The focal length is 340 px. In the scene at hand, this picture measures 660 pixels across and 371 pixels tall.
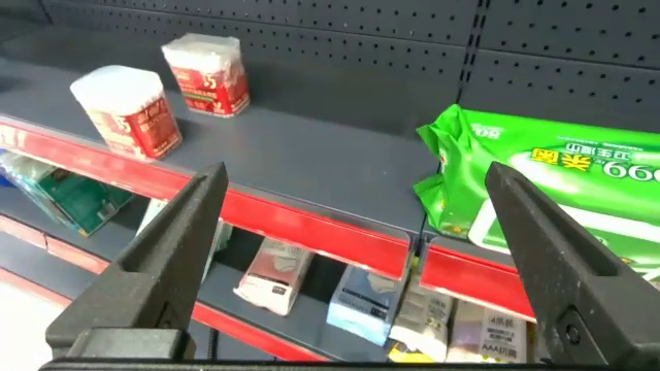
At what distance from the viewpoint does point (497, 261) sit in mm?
274

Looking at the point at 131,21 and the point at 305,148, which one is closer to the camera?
the point at 305,148

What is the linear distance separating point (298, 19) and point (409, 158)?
30.6 centimetres

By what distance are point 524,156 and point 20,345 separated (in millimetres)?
1532

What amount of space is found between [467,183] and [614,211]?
82 millimetres

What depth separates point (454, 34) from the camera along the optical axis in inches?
17.54

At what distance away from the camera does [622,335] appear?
65 mm

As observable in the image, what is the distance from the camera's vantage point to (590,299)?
0.07 meters

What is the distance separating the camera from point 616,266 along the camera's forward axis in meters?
0.08

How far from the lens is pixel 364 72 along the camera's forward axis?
0.52 m

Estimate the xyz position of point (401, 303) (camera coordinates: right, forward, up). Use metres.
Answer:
(0.144, 0.667, -0.237)

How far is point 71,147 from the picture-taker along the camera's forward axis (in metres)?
0.43

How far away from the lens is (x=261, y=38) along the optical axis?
0.57 metres

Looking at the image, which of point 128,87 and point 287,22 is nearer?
point 128,87

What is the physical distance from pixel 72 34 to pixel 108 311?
90.0 cm

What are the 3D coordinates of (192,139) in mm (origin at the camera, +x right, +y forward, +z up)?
(-167, 411, 54)

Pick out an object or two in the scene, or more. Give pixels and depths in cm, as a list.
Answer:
- green pack (558,180): 20.3 cm
- tubs (130,108): 33.7 cm

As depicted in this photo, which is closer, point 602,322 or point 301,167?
point 602,322
